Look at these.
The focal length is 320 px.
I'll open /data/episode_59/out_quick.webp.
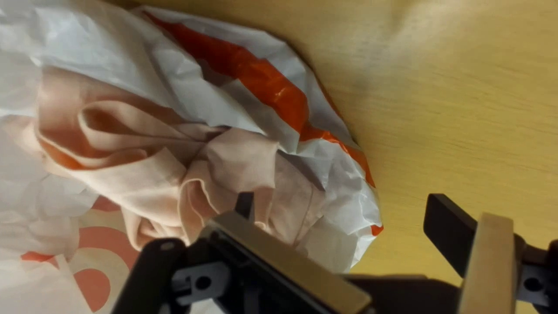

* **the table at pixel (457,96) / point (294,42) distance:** 114 millimeters
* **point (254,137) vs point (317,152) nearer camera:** Point (254,137)
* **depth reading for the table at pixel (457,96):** 211 millimeters
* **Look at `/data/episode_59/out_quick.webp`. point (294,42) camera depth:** 200 millimeters
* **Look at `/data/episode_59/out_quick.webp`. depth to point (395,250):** 377 millimeters
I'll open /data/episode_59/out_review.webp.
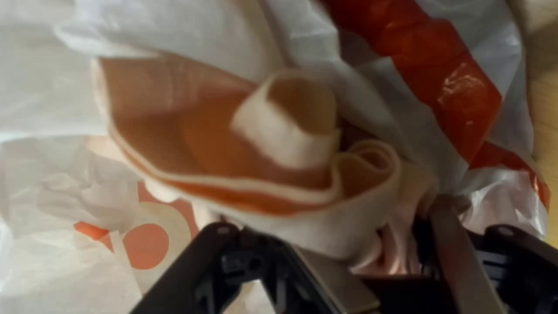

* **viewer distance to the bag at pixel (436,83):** 107 millimeters
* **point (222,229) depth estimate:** 114 millimeters
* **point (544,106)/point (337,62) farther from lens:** Point (544,106)
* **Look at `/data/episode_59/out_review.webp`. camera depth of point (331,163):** 98 millimeters
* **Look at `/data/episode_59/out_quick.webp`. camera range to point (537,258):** 112 millimeters
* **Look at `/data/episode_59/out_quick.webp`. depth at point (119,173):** 154 millimeters
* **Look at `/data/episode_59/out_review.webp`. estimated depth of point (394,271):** 108 millimeters
